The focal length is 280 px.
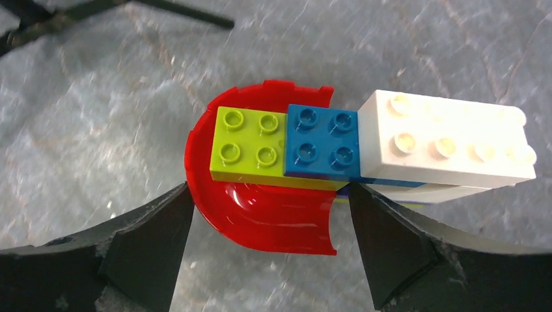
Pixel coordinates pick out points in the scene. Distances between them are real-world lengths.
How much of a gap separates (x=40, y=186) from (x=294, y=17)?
0.188 m

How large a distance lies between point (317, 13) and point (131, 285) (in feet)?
0.616

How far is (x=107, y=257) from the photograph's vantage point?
0.233ft

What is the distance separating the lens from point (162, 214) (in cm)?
10.4

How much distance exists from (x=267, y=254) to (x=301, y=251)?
1.68 inches

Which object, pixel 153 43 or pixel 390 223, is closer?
pixel 390 223

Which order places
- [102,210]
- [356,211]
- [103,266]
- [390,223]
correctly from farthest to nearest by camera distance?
[102,210]
[356,211]
[390,223]
[103,266]

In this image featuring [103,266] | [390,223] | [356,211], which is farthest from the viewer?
[356,211]

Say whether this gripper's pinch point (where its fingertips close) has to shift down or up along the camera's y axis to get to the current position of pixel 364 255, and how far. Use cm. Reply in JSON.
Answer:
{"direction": "down", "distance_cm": 2.7}

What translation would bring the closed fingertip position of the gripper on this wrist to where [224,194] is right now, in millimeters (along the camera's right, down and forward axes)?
(-24, 2, -8)

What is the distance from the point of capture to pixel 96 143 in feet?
0.550

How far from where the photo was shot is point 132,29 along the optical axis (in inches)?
6.88

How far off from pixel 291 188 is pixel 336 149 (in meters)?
0.037

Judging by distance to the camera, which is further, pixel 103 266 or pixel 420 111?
pixel 420 111

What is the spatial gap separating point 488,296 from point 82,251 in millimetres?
86

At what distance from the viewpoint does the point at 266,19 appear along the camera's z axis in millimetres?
185

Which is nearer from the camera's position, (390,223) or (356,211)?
(390,223)

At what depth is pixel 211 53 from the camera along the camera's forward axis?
180mm

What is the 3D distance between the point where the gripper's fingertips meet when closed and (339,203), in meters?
0.056

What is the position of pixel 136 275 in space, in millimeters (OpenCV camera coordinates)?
(-42, 36, 85)

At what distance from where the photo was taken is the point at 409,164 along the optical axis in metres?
0.106

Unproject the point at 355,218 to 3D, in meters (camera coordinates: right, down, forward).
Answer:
(0.040, 0.031, 0.141)

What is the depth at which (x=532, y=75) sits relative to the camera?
0.207m

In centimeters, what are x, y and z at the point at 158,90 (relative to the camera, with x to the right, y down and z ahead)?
(-7.2, -4.2, 17.4)

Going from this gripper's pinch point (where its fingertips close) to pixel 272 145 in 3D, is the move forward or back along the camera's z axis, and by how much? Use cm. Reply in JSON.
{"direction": "back", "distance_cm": 2.2}

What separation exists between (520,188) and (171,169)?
0.790 feet

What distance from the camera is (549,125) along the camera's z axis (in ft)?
0.674
